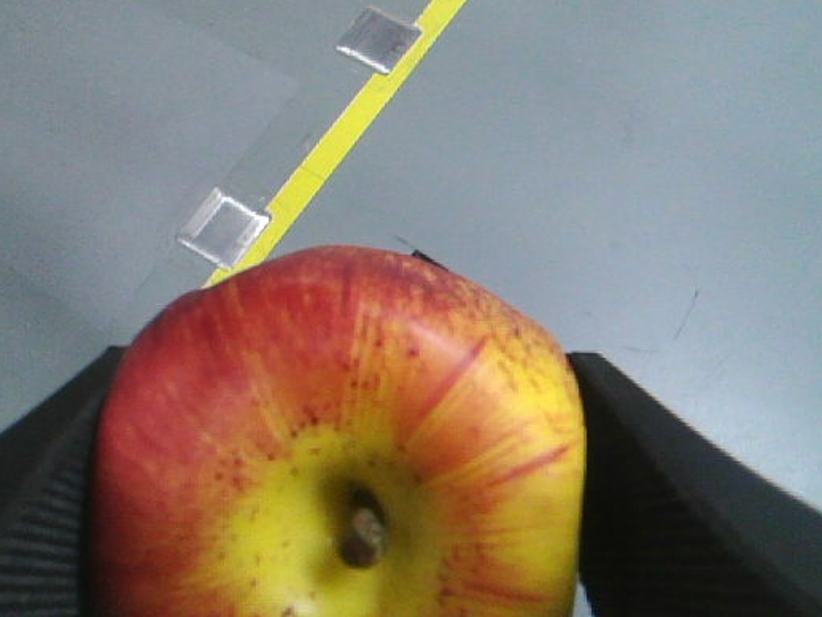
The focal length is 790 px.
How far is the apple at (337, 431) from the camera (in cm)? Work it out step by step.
True size ≈ 6.1 cm
Endpoints: (99, 431), (582, 431)
Size in pixels = 582 - 99 = 483 px
Depth = focal length × true size / size in pixels = 790 × 6.1 / 483 = 10.0 cm
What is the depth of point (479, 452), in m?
0.10
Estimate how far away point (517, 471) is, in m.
0.10
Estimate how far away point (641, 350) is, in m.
1.10
